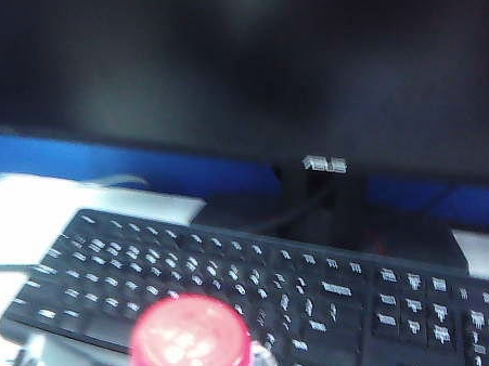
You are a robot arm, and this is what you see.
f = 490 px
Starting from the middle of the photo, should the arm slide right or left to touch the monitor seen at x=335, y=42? right
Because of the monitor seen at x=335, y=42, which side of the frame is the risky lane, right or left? right
